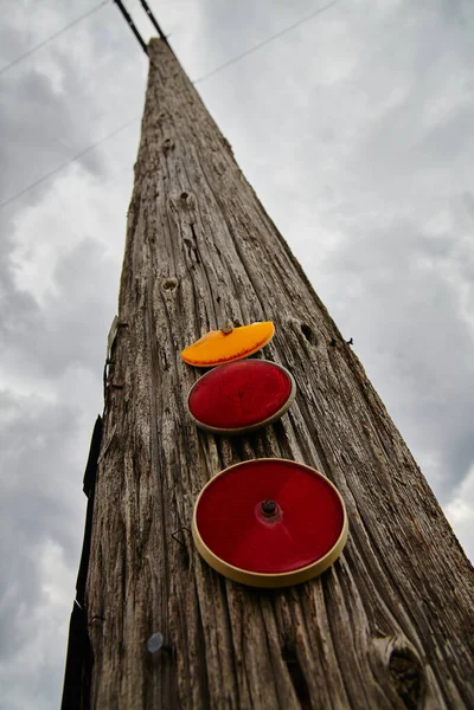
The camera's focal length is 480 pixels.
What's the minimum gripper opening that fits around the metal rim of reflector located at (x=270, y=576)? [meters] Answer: about 0.074 m
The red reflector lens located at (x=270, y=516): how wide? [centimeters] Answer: about 8.2 cm
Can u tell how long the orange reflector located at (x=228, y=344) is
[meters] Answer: about 0.078 m
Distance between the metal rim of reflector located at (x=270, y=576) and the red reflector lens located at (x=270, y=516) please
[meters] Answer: about 0.034 m
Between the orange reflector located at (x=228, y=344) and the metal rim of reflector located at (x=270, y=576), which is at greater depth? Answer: the orange reflector
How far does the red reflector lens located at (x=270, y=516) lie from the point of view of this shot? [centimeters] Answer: about 25.9 cm
